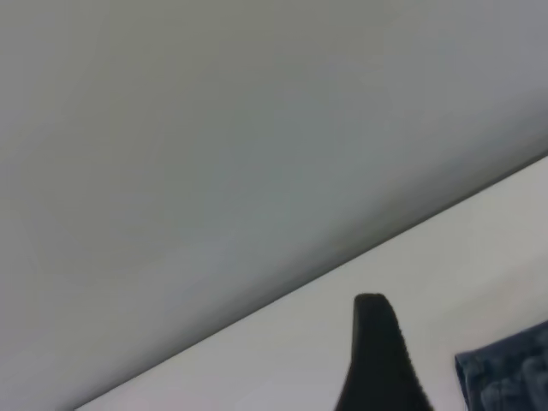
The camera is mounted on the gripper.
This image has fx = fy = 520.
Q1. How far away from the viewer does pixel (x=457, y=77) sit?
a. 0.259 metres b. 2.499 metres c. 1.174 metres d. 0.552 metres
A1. d

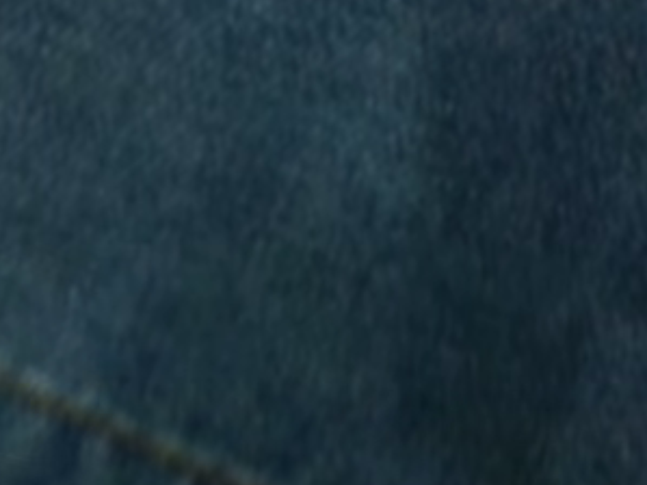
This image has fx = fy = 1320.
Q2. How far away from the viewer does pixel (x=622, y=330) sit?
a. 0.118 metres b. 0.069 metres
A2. a

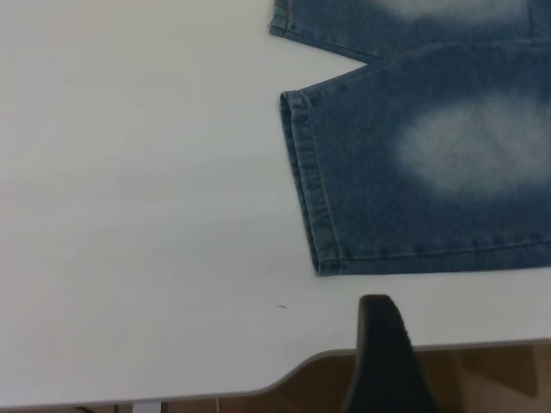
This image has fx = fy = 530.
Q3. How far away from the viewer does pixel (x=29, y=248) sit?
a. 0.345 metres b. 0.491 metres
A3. a

